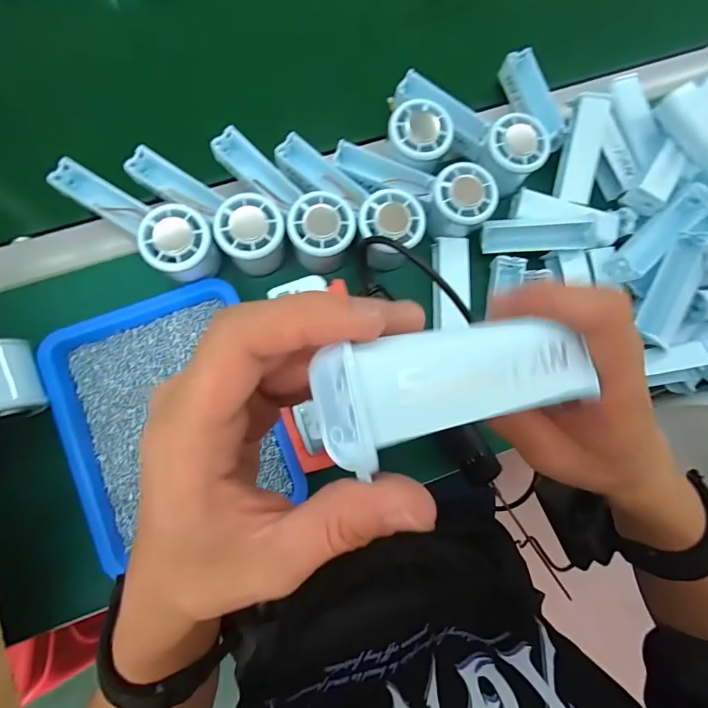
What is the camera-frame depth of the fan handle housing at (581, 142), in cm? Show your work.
Opposite edges: (595, 93), (569, 202)
Real size across the view: about 11.0 cm
Apparent size = sqrt((595 - 569)^2 + (202 - 93)^2) = 112 px
Focal length: about 420 px
Depth = focal length * real size / apparent size = 420 * 11.0 / 112 = 41.2 cm
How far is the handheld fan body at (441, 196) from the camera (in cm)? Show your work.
Opposite edges: (335, 163), (499, 192)
Real size across the view: about 15.6 cm
Apparent size = sqrt((499 - 335)^2 + (192 - 163)^2) = 167 px
Depth = focal length * real size / apparent size = 420 * 15.6 / 167 = 39.2 cm
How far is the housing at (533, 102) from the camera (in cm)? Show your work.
Opposite edges: (509, 52), (554, 150)
Real size across the view: about 11.1 cm
Apparent size = sqrt((554 - 509)^2 + (150 - 52)^2) = 108 px
Depth = focal length * real size / apparent size = 420 * 11.1 / 108 = 43.2 cm
